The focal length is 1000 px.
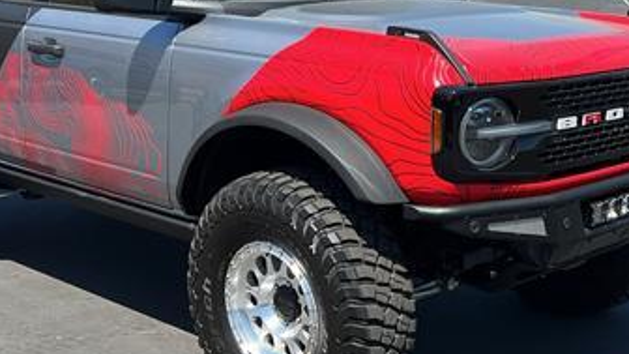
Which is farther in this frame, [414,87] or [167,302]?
[167,302]

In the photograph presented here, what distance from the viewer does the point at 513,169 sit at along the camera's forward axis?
3151 mm

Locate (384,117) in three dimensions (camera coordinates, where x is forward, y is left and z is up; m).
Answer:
(3.11, -0.22, 0.19)

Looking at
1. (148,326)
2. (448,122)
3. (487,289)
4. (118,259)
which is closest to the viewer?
(448,122)

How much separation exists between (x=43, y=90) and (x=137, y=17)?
0.71 m

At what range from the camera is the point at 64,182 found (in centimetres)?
455

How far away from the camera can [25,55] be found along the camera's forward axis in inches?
180

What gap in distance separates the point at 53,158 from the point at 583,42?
2.40 m

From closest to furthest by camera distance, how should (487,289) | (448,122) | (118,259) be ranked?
(448,122)
(487,289)
(118,259)

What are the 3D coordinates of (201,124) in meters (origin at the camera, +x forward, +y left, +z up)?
(3.72, 0.42, 0.20)

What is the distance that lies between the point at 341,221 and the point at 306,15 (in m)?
0.89

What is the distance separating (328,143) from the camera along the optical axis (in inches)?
125

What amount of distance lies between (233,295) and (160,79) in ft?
2.92

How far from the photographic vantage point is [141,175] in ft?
13.4

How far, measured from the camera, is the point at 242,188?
3477 millimetres

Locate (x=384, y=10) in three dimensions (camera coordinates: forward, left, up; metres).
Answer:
(4.01, -0.28, 0.68)

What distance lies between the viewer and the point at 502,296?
5.01 meters

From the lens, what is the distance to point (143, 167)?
13.3 ft

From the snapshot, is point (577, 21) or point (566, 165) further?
point (577, 21)

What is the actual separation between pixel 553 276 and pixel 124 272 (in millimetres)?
2228

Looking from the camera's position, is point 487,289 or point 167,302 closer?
point 487,289

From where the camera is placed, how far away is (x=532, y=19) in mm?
3885

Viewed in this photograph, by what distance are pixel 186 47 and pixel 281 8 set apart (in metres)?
0.43
